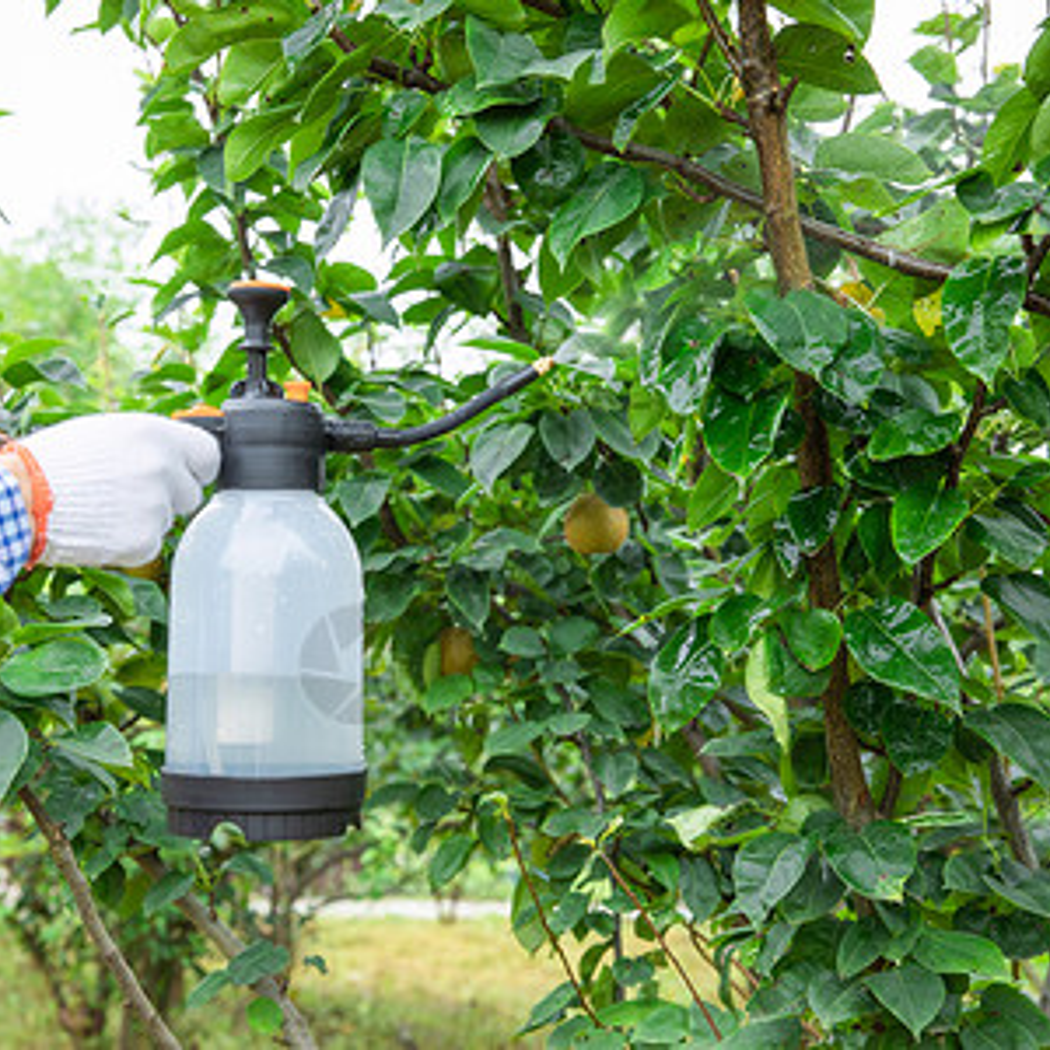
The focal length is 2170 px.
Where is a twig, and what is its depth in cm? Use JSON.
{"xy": [733, 194], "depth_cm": 128.7}
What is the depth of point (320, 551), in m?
1.251
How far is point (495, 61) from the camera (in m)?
1.209
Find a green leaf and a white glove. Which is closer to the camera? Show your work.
Green leaf: pixel (981, 309), depth: about 114.6 cm
White glove: pixel (113, 484), depth: about 126.3 cm
Comparison: 114.6 < 126.3
Answer: green leaf
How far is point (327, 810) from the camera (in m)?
1.197
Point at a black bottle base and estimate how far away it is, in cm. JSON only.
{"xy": [264, 806], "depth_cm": 118.2}
